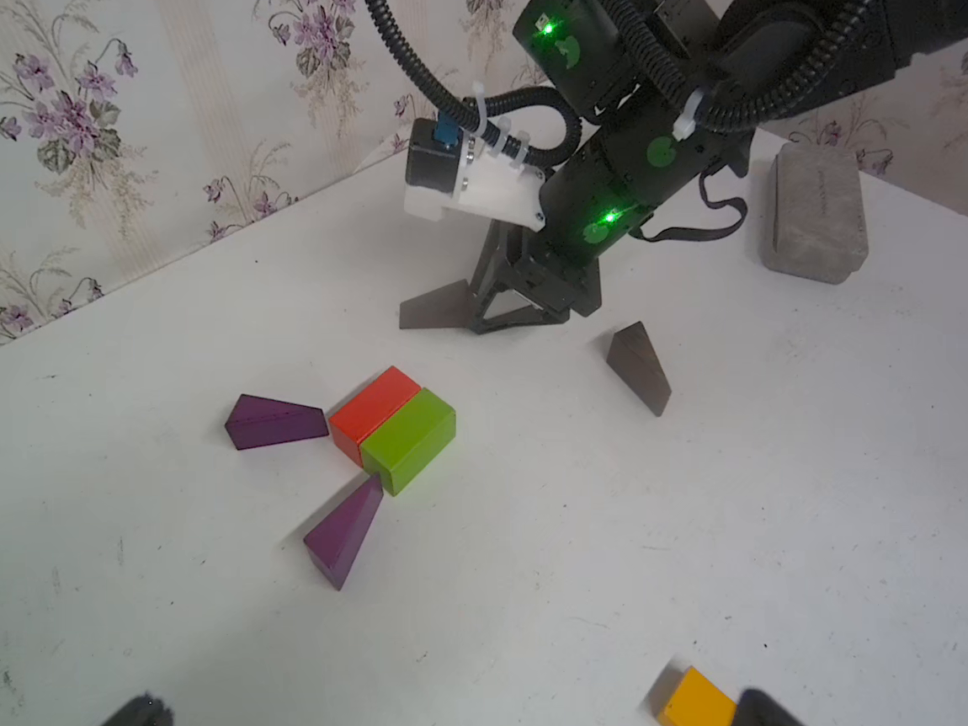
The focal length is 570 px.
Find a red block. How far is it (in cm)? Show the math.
Location: (393, 389)
Opposite edges: (340, 448), (400, 372)
Span in pixels = √((400 - 340)² + (448 - 372)²) = 97 px
Actual span ≈ 6.3 cm
Distance from the camera = focal length · actual span / span in pixels = 570 · 6.3 / 97 = 37.0 cm
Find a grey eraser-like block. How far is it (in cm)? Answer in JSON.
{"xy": [814, 245], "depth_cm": 46.9}
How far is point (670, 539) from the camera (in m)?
0.349
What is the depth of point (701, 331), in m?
0.453
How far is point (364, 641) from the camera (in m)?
0.316
